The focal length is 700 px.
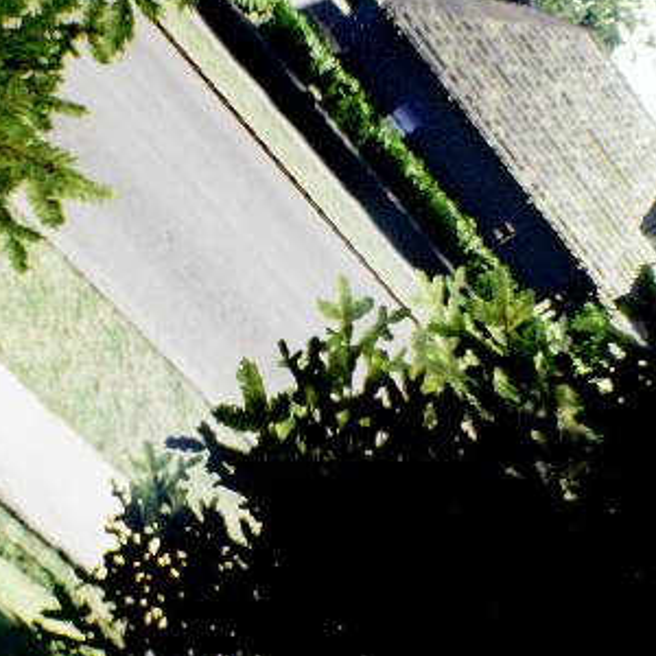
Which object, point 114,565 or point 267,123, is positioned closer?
point 114,565

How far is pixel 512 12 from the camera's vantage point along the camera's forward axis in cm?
3059

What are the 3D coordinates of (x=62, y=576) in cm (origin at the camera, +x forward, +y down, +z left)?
(550, 202, 216)

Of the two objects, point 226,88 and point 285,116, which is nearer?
point 226,88

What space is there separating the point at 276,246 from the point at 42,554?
28.5 feet

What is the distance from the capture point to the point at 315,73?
62.7 ft

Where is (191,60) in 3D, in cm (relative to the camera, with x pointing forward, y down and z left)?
(1535, -590, 304)

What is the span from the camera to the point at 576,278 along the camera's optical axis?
23.5 m

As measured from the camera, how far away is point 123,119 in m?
11.2

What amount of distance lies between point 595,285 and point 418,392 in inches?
853

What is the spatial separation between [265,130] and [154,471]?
14317 millimetres

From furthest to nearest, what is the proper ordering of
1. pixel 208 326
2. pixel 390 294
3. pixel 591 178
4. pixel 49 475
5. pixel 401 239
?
1. pixel 591 178
2. pixel 401 239
3. pixel 390 294
4. pixel 208 326
5. pixel 49 475

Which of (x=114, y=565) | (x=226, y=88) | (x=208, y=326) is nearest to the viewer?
(x=114, y=565)

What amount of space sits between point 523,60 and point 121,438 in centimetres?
2036

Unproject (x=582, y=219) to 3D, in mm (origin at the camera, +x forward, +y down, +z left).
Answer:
(23326, -3461, -8130)

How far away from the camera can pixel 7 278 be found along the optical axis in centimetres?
691

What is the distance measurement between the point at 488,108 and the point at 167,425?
57.3 feet

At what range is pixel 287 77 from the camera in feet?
61.1

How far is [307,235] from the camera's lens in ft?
49.6

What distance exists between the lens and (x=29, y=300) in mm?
6982

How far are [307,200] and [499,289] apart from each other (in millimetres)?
13624

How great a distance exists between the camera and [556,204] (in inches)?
897

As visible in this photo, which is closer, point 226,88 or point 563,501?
point 563,501
